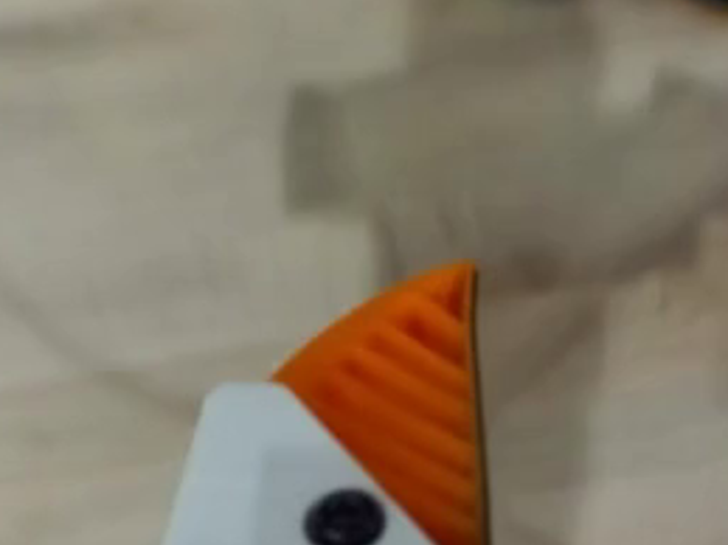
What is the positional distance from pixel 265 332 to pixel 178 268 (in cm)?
4.4

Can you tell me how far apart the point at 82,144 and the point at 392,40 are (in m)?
0.128

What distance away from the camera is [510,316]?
0.436 m

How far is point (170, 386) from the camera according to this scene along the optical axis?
1.440 feet

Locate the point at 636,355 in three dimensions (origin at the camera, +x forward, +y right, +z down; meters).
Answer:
(0.441, 0.121, 0.037)

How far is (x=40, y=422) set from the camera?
441mm

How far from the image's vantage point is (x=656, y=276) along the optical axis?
1.422 ft

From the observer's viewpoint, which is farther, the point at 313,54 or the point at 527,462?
the point at 527,462

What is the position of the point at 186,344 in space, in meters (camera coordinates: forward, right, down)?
(0.435, -0.073, 0.030)

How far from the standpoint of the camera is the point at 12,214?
42.1cm

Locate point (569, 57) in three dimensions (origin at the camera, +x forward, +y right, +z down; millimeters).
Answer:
(411, 84, -87)

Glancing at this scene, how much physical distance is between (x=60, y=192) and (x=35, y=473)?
0.121m

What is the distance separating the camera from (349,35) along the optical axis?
0.407 meters

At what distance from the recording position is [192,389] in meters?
0.440

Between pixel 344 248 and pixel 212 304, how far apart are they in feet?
0.194

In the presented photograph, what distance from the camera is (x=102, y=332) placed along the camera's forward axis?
43.3cm

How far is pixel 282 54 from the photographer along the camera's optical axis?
0.409 m

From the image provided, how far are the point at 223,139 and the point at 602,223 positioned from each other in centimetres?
16.0

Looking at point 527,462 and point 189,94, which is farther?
point 527,462

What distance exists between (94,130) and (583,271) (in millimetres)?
206
